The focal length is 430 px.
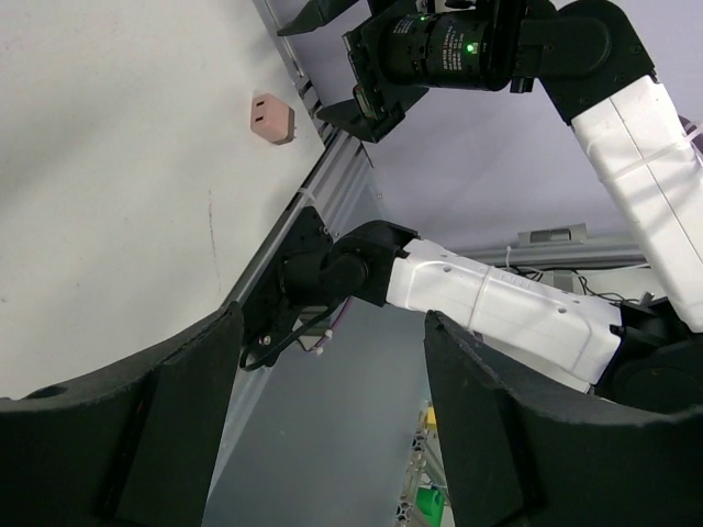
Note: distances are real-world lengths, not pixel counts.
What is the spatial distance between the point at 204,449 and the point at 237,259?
34.2cm

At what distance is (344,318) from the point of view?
0.61 meters

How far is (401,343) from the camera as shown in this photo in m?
0.77

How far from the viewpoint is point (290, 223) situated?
511mm

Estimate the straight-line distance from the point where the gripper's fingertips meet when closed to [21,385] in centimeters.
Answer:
24.3

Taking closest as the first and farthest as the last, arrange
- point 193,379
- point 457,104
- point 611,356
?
point 193,379 → point 611,356 → point 457,104

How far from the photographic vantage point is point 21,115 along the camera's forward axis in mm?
280

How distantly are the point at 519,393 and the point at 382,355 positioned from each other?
637 millimetres

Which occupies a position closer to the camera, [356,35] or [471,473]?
[471,473]

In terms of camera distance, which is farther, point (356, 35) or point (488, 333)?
point (488, 333)

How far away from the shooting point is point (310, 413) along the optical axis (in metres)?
0.52

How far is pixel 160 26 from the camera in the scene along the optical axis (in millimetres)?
377

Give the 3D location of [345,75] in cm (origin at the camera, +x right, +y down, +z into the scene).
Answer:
(-0.6, -26.7, 59.8)

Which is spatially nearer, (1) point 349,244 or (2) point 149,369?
(2) point 149,369

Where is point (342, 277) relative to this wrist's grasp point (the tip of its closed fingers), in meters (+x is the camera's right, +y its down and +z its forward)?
(-0.001, -0.007, 0.264)

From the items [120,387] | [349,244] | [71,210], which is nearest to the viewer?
[120,387]

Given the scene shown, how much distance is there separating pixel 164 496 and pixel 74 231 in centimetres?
27.7

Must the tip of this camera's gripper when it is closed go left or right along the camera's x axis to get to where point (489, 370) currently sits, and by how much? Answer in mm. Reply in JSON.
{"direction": "right", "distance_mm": 36}

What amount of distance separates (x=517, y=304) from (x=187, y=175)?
0.31m

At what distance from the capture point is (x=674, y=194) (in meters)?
0.29

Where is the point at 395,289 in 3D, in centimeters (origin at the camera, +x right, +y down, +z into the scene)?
(4.3, 2.1, 40.2)

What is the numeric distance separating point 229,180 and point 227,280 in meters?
0.10

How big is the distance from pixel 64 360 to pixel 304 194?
0.33 metres

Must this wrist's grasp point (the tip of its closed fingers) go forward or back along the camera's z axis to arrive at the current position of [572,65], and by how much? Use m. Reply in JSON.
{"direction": "forward", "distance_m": 0.124}

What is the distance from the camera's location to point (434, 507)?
828 millimetres

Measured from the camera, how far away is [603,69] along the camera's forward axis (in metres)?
0.27

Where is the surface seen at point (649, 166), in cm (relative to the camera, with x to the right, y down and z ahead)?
(20.1, -6.7, 28.6)
